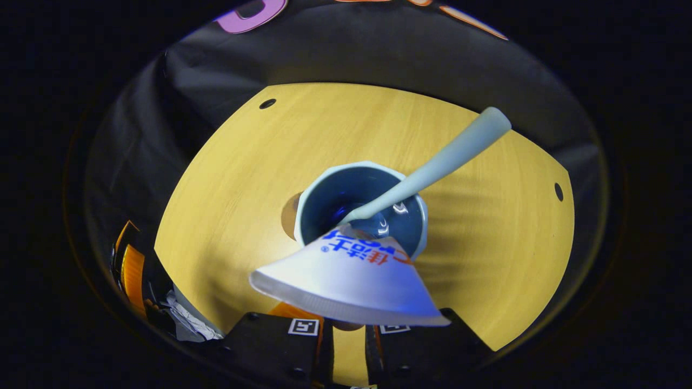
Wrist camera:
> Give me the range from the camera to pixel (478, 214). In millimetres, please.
187
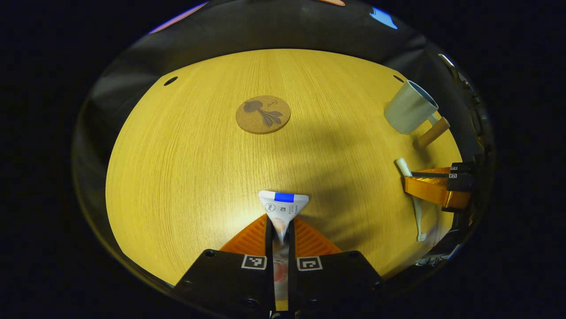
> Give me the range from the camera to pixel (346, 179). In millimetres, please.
168
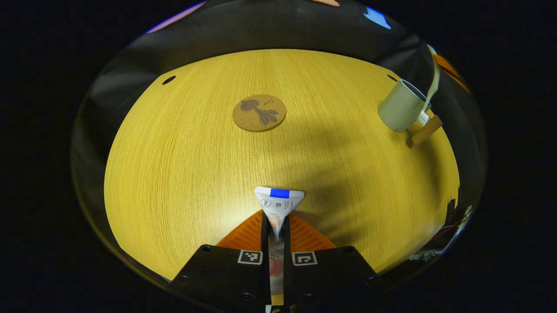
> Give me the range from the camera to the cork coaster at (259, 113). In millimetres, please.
204
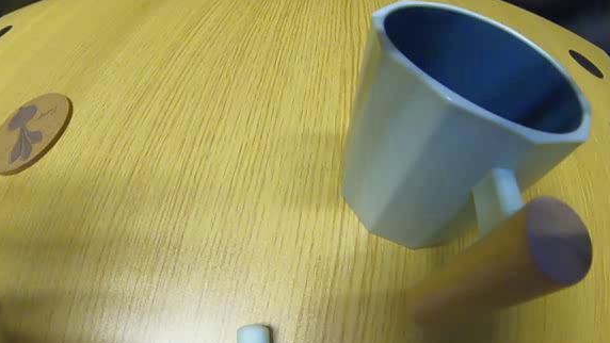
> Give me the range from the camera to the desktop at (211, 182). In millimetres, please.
188
